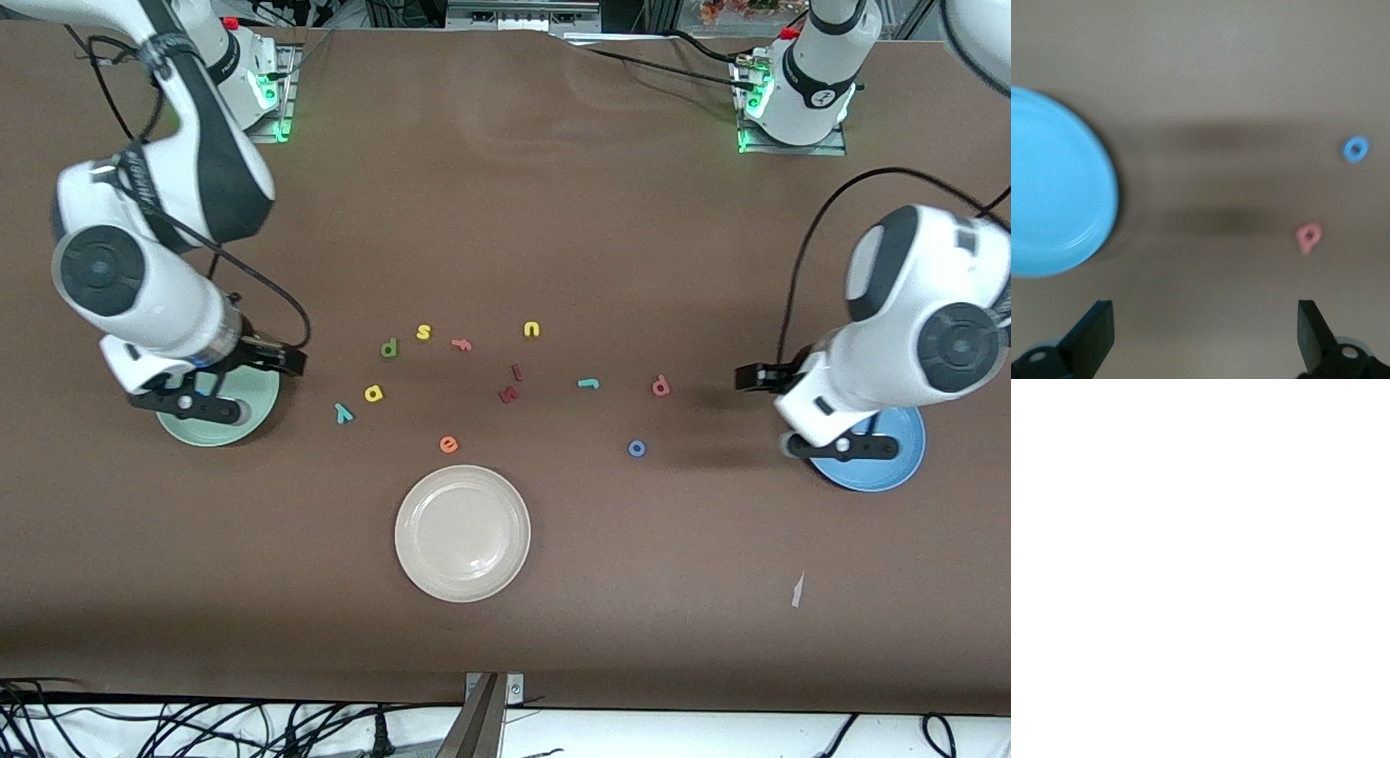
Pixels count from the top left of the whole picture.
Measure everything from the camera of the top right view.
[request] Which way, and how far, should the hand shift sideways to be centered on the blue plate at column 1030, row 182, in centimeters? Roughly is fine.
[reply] 20 cm to the left
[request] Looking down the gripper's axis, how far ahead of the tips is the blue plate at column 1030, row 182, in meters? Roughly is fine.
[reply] about 0.17 m
